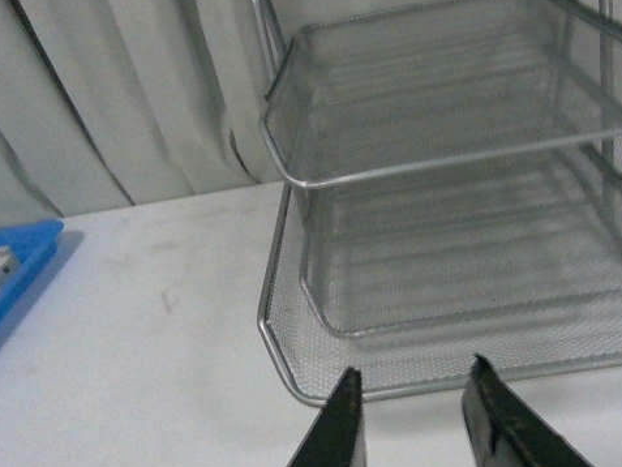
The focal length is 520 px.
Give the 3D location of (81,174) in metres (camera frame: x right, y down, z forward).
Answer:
(-0.301, -0.077, 0.712)

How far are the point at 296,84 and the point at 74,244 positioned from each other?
0.38 m

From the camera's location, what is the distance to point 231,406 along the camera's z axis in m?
0.41

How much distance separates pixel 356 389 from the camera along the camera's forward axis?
0.09 metres

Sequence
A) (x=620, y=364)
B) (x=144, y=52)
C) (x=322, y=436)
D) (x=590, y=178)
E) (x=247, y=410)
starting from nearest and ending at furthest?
(x=322, y=436)
(x=620, y=364)
(x=247, y=410)
(x=590, y=178)
(x=144, y=52)

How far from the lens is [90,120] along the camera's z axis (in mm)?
657

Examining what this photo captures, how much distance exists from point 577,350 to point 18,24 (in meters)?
0.64

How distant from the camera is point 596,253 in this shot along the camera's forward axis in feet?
1.47

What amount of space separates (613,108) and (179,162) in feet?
1.64

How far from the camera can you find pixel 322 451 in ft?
0.24

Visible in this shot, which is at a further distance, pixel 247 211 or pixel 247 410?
pixel 247 211

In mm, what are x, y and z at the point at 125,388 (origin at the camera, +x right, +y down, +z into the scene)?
(-158, 133, 451)

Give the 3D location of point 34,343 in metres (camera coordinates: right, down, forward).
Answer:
(-0.277, 0.111, 0.536)

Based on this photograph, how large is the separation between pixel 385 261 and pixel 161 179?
0.35 m

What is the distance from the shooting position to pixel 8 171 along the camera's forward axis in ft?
2.33

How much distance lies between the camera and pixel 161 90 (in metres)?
0.61

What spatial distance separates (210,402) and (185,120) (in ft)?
1.16

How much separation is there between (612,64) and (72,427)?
20.18 inches

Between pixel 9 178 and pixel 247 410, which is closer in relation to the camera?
pixel 247 410

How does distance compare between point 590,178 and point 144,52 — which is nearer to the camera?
point 590,178

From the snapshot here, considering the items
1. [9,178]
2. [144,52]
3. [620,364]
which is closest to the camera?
[620,364]

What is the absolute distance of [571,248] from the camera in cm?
46.3

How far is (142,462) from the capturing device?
383mm
